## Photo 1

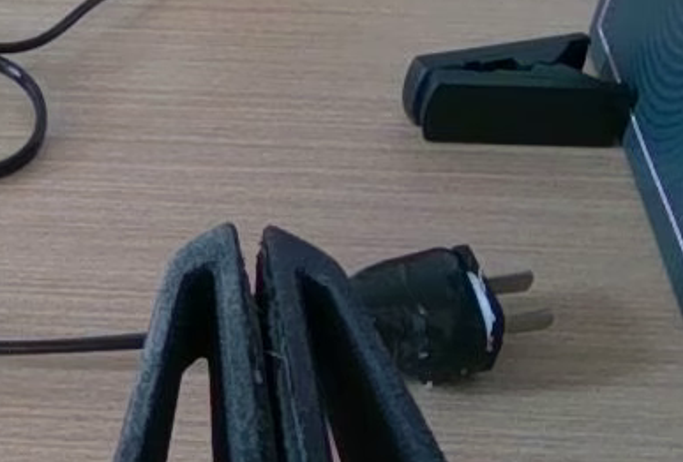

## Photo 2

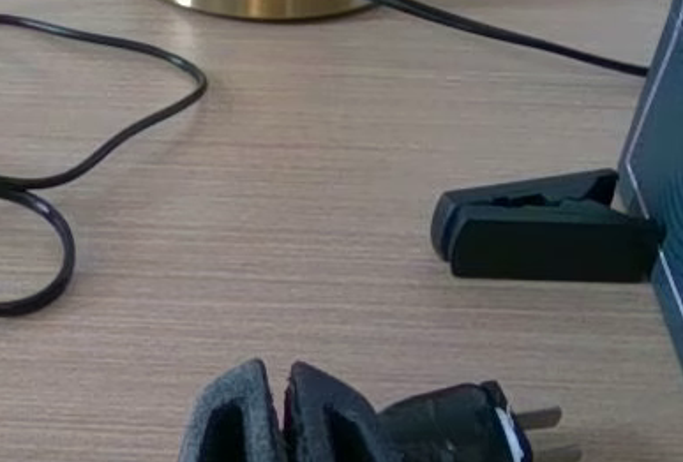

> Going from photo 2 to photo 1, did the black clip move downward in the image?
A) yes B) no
B
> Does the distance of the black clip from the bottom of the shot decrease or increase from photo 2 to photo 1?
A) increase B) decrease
A
